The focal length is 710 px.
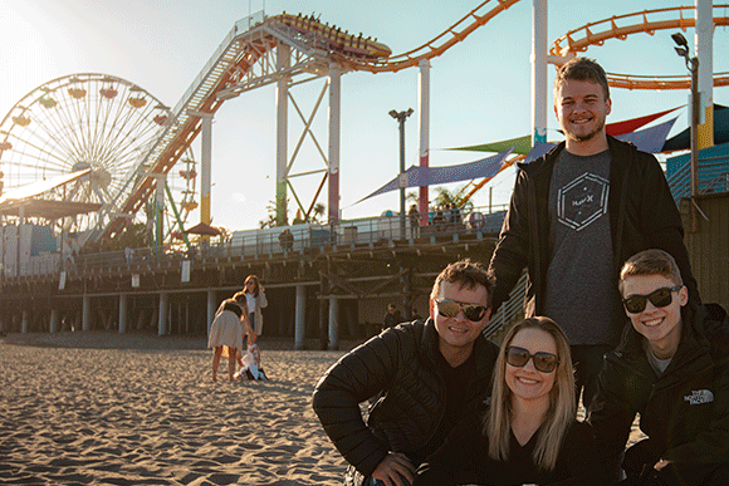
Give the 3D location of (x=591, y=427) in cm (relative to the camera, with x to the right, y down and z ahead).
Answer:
(83, 68, 249)

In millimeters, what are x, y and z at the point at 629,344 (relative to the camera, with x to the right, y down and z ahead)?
(1019, 392, 2626)

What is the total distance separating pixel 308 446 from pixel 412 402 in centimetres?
341

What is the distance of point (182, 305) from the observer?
122 ft

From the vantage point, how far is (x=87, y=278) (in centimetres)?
3830

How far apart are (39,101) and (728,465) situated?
58609mm

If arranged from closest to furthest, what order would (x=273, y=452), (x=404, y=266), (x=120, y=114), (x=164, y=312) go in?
(x=273, y=452)
(x=404, y=266)
(x=164, y=312)
(x=120, y=114)

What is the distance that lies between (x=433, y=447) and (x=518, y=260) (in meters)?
0.90

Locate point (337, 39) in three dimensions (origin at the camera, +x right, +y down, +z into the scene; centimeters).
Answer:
(-102, -856, 3152)

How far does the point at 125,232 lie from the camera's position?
4432 centimetres

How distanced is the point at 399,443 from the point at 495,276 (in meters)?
0.79

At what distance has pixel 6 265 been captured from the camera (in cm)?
4678

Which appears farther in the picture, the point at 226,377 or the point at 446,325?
the point at 226,377

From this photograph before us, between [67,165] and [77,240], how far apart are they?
977 cm

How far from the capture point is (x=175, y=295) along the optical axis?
37.2 metres

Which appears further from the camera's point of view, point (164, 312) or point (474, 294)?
point (164, 312)

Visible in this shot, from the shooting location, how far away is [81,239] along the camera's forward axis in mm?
46283

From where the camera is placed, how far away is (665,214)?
2843 millimetres

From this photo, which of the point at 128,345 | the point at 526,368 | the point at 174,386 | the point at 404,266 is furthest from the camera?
the point at 128,345

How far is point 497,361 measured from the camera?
8.95 ft

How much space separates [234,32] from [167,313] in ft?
45.1

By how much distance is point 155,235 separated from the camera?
135 feet

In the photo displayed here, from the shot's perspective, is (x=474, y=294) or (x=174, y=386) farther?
(x=174, y=386)
